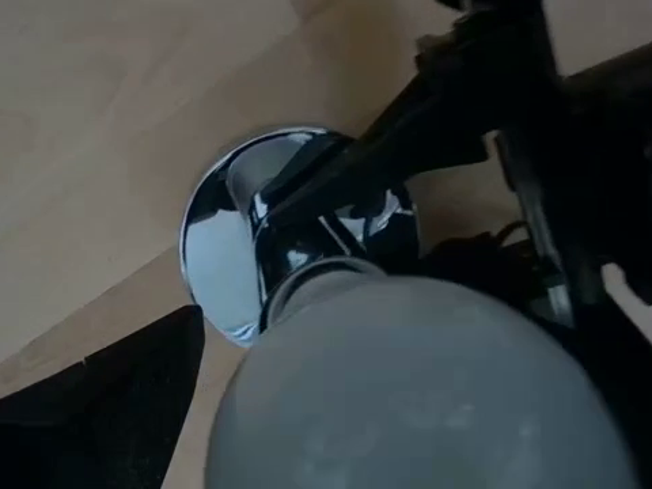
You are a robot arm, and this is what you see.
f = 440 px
Question: Along the viewing direction, how far away is the spot at (395,197)? Use a full sentence.
Answer: As far as I can tell, the spot at (395,197) is 0.182 m from the camera.

Question: Could you check which is nearer to the camera, the spot at (394,110) or the spot at (112,198)? Use a full sentence.
Answer: Between the spot at (394,110) and the spot at (112,198), the lens is nearest to the spot at (394,110).

Question: Give me the range from the camera to the spot at (447,226). Use a full sentence.
Answer: The distance between the lens and the spot at (447,226) is 0.206 m.

Question: How much distance separates the camera from the spot at (328,90)? Use a full sentence.
Answer: The spot at (328,90) is at a depth of 0.180 m.

Question: Depth of the spot at (46,296) from the viewer? Use a full sentence.
Answer: From the viewpoint of this photo, the spot at (46,296) is 0.181 m away.

Question: Checking: how far is the spot at (79,273) from my camera right now? Use a full sentence.
Answer: Looking through the camera, the spot at (79,273) is about 0.181 m away.

Question: Any idea how far the spot at (394,110) is from the spot at (79,273)? Use a full sentence.
Answer: The distance separating the spot at (394,110) and the spot at (79,273) is roughly 0.143 m.

